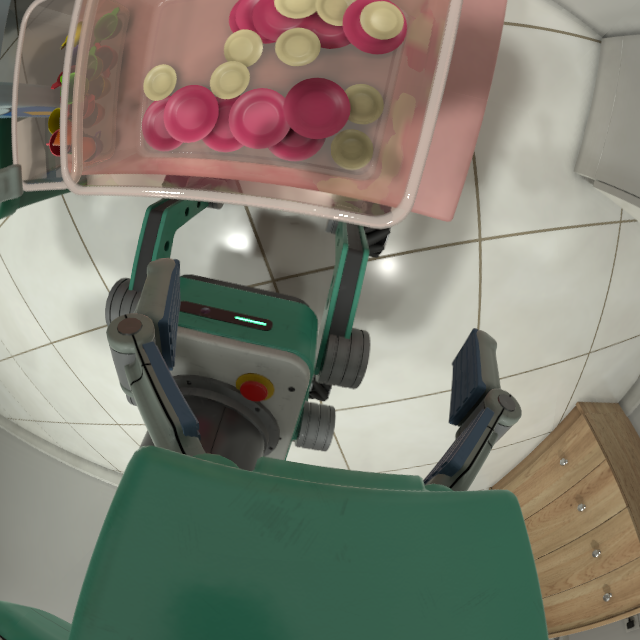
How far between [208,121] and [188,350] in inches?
10.46

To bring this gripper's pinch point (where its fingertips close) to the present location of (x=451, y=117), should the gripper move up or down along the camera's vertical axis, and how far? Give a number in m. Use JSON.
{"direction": "up", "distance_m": 0.233}

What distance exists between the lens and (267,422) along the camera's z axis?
383 mm

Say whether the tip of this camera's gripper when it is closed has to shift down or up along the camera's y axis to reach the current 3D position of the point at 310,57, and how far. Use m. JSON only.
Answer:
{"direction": "up", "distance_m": 0.282}

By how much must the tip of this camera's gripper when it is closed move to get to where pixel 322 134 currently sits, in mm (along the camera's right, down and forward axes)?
(-1, -199, 165)

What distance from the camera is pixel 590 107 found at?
396mm

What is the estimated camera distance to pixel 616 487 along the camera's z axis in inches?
24.27

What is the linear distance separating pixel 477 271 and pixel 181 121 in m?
0.685

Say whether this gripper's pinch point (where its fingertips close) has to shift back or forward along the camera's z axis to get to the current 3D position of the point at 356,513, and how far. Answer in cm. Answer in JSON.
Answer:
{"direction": "back", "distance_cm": 8.8}

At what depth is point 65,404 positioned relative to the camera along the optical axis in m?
1.150

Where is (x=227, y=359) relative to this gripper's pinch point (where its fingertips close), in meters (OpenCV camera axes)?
(-0.107, 0.046, 0.204)

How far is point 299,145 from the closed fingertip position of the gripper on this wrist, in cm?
27.0

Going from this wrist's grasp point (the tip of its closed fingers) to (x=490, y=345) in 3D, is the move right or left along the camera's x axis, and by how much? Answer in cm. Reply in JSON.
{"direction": "right", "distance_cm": 6.9}

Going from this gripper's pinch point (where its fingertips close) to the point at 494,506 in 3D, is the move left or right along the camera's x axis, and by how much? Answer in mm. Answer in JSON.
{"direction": "right", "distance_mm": 28}

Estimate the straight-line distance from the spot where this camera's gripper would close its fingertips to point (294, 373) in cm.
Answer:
22.2

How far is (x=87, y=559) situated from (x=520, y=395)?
237.1 centimetres

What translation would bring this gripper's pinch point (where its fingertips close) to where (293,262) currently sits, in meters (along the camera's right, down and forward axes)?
(-0.064, -0.130, 0.566)

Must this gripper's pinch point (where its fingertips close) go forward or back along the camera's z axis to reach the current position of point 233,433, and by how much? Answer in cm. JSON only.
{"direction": "forward", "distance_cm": 20.4}

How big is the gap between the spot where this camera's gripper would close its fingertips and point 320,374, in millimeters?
300

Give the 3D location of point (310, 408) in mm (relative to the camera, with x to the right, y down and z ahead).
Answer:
(-17, 159, 537)
